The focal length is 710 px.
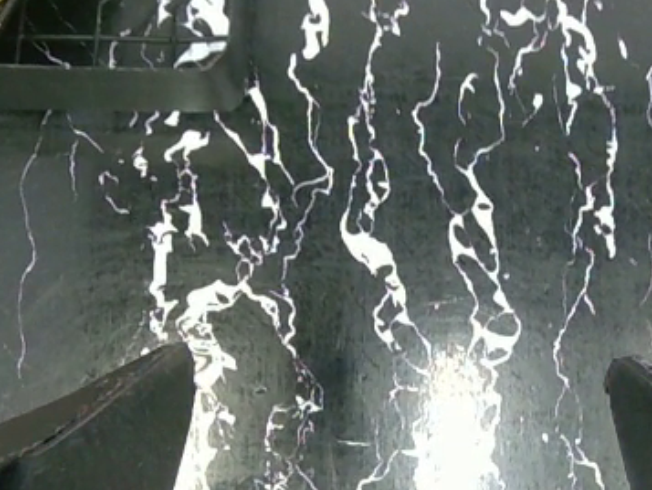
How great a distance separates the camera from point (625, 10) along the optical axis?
0.38 meters

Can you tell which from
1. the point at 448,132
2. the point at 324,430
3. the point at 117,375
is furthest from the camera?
the point at 448,132

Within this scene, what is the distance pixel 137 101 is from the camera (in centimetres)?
33.7

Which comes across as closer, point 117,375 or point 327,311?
point 117,375

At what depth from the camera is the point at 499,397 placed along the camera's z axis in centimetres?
34.7

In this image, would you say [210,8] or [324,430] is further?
[210,8]

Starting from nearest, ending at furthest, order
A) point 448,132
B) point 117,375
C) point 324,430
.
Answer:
point 117,375 → point 324,430 → point 448,132

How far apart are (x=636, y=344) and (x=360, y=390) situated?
0.15m

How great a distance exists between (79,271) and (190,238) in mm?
54

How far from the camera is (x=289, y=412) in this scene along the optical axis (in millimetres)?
344

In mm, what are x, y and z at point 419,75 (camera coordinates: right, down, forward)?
(49, -88, 373)

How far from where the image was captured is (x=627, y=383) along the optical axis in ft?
0.44

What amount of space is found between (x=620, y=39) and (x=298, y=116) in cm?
18.2

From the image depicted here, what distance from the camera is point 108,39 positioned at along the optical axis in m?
0.36

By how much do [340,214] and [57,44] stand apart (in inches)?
6.31

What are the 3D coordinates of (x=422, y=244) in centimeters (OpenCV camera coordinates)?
(4.9, 0.0, 35.9)

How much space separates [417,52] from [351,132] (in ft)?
0.19

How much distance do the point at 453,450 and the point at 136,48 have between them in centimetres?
25.4

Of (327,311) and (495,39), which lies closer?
(327,311)

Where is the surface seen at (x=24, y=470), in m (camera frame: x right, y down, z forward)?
(-0.034, 0.026, 0.084)

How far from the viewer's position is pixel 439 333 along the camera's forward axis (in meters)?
0.35

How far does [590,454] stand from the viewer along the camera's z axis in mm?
343

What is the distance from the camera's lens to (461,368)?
1.145 ft
